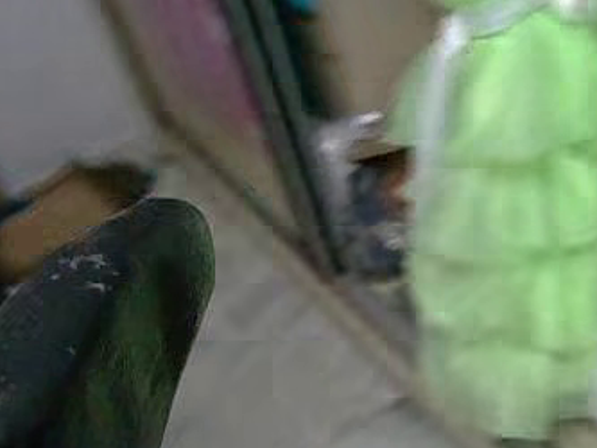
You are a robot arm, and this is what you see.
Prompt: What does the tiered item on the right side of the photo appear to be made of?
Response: Light, ruffled fabric

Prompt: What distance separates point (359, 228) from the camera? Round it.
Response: 42 inches

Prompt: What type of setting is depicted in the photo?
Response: An indoor space with a greyish floor

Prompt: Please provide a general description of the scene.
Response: The photo is a blurry, tilted indoor view with a bright green, tiered ruffled garment hanging on the right. A dark, rounded object with pale specks occupies the lower left, in front of a greyish floor. Behind them are a slanted dark frame beside a pinkish panel and some indistinct items, including something shiny.

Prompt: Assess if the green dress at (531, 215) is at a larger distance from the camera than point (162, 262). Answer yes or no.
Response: Yes

